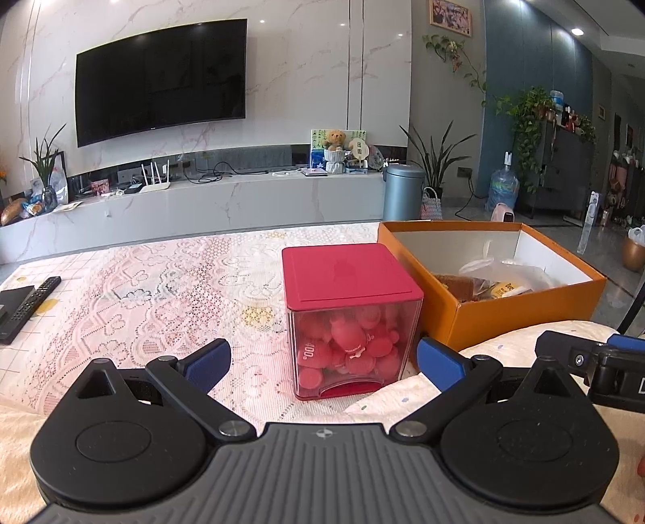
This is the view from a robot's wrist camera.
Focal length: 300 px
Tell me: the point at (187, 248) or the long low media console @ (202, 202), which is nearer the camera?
point at (187, 248)

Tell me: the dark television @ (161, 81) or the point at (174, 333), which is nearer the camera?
point at (174, 333)

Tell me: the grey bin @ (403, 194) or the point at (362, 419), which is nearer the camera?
point at (362, 419)

